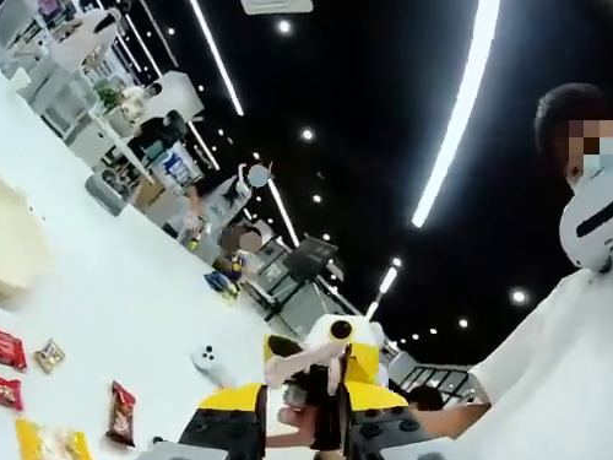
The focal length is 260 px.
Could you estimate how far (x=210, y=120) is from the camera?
18.094 ft

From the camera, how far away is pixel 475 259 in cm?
287.5

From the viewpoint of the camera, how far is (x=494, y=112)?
156.8cm

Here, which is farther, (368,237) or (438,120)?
(368,237)

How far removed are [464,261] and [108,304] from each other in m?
3.72

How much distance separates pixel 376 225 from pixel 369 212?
0.24 metres

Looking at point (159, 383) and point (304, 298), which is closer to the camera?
point (159, 383)

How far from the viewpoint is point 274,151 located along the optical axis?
193.30 inches

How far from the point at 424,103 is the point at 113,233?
8.477 feet

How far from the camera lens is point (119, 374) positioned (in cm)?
22.9

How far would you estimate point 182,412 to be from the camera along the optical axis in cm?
27.0

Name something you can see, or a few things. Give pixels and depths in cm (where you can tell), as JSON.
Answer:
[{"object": "white controller", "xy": [212, 363], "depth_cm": 44.2}, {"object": "white table", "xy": [130, 306], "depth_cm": 39.7}, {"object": "dark red bar", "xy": [120, 414], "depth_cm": 16.5}, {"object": "yellow bag", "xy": [55, 452]}]

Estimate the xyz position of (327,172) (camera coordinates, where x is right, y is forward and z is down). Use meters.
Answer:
(0.354, 4.211, -0.954)

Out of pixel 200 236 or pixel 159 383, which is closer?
pixel 159 383

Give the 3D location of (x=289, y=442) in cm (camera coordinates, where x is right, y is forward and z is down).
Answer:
(-1.4, 18.1, 19.5)

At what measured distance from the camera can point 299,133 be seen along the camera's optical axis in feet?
13.01

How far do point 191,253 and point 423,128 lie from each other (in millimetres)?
2402

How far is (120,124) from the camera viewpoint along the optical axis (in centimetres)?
266.4
